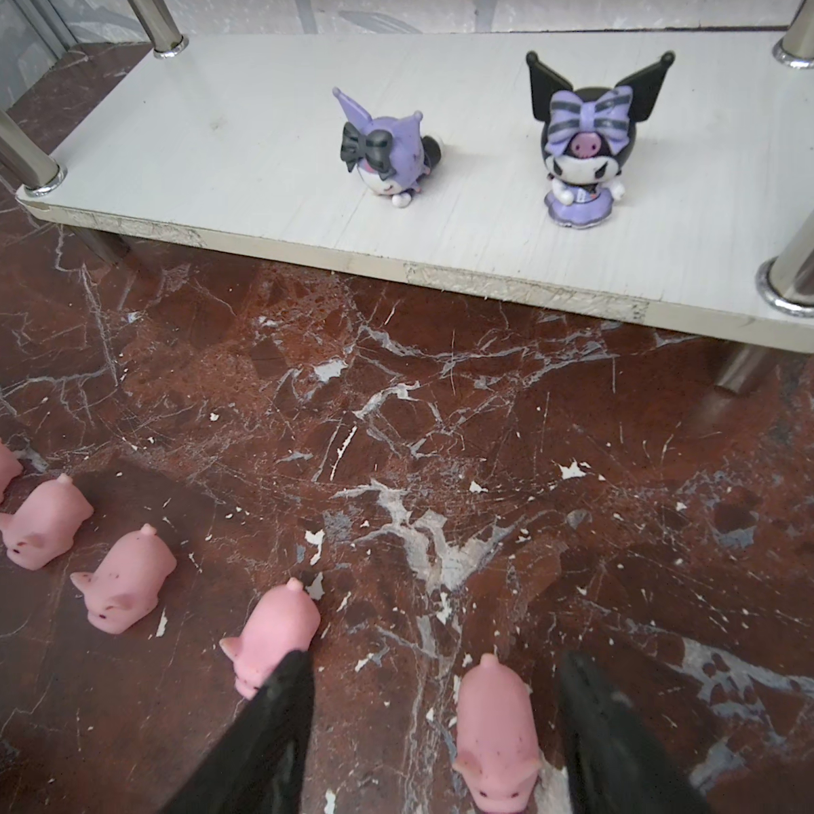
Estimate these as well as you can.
<question>Would a move to the left bring the gripper in line with the figurine @ [589, 120]?</question>
<answer>no</answer>
<question>Would a move to the left bring the gripper in line with the tiny pink plastic pig @ [281, 625]?</question>
<answer>yes</answer>
<question>How far is the figurine @ [589, 120] from me, looking through this camera? Measure in cm. Answer in a sentence.</question>
<answer>The distance between the lens and the figurine @ [589, 120] is 18 cm.</answer>
<question>The figurine @ [589, 120] relative to the end effector axis, up/down, as seen from the wrist camera? Measure in cm. Answer in a sentence.</question>
<answer>According to the wrist camera, the figurine @ [589, 120] sits relative to the claw's center line at 10 cm up.</answer>
